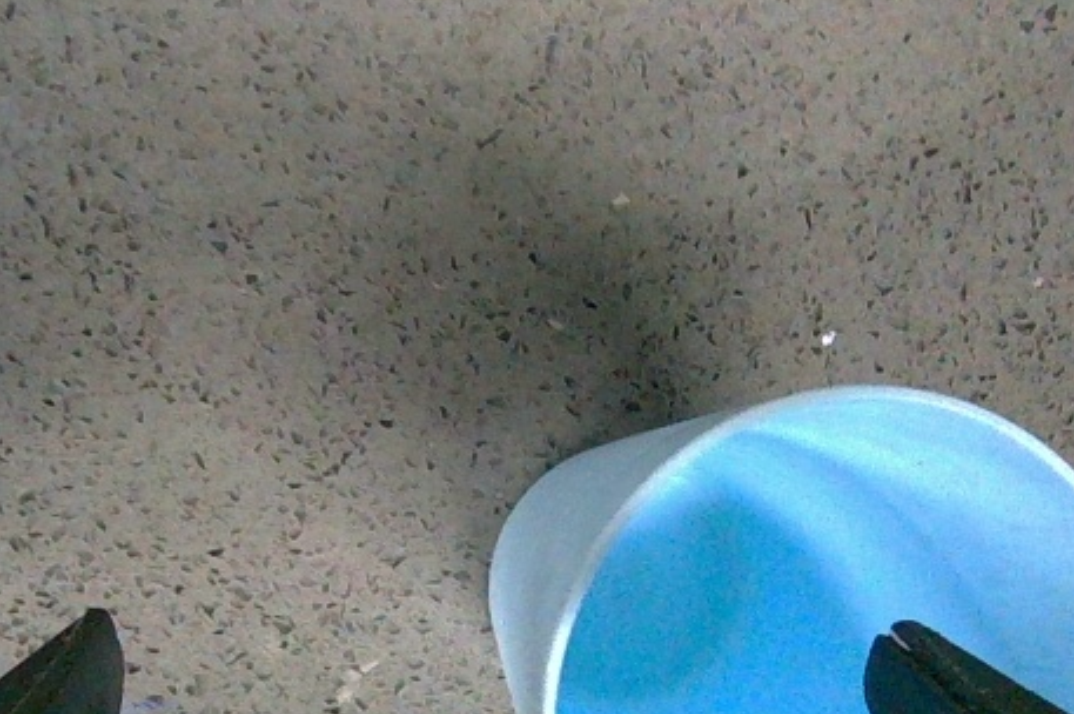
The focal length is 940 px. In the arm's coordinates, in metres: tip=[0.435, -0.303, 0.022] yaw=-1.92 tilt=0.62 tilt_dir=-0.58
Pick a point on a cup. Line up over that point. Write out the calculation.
Cup: pixel (699, 578)
Going straight down, the gripper lands at: (371, 591)
Gap right in the picture: about 0.065 m
Gap up in the picture: about 0.003 m
Picture right, in the arm's axes = (cos(yaw), sin(yaw)) = (cos(-1.92), sin(-1.92)) = (-0.342, -0.940)
Picture up, in the arm's axes = (-sin(yaw), cos(yaw)) = (0.940, -0.342)
Move = gap right * picture right + gap up * picture up = 0.065 * (-0.342, -0.940) + 0.003 * (0.940, -0.342) = (-0.019, -0.062) m
Goal = tip + move = (0.435, -0.303) + (-0.019, -0.062) = (0.416, -0.365) m
Distance to move = sqrt((-0.019)^2 + (-0.062)^2) = 0.065 m
Lined up before the move (within 0.02 m)? 0.065 >= 0.02, so no
